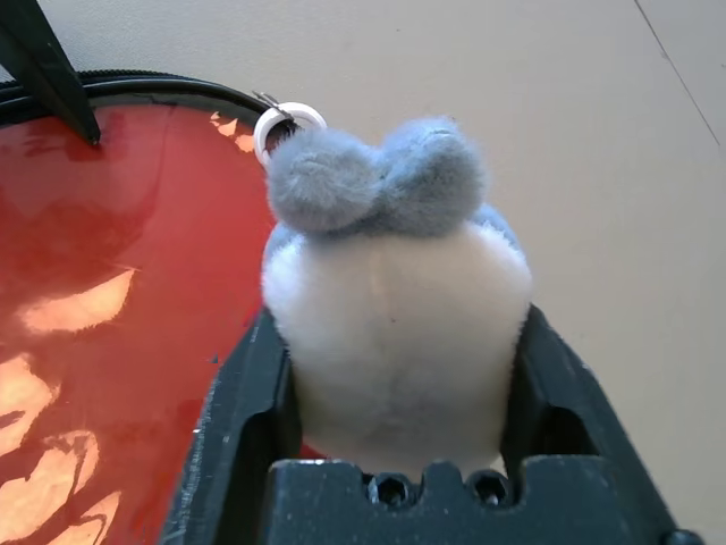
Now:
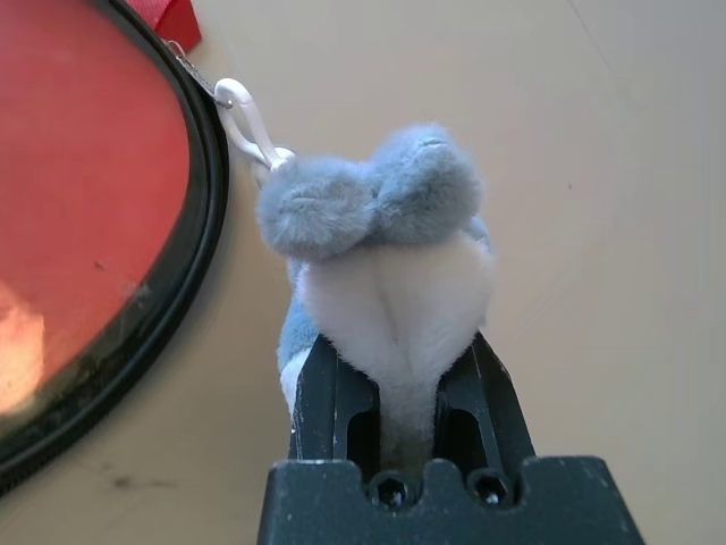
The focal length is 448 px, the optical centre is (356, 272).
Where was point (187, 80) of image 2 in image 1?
moved
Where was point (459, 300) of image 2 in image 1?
moved
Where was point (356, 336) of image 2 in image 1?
moved
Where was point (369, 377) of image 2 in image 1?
moved
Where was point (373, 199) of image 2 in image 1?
moved
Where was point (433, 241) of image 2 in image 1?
moved
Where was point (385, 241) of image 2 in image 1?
moved
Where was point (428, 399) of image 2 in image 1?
moved
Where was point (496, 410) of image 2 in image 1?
on the gripper
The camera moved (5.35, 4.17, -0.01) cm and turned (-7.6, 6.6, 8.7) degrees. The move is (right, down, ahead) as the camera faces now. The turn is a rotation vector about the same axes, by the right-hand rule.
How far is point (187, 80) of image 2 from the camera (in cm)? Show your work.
Match in image 1: it moved, so can't triangulate
Depth ≈ 16.4 cm
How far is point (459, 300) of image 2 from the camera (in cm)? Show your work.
Match in image 1: it moved, so can't triangulate
Depth ≈ 8.6 cm
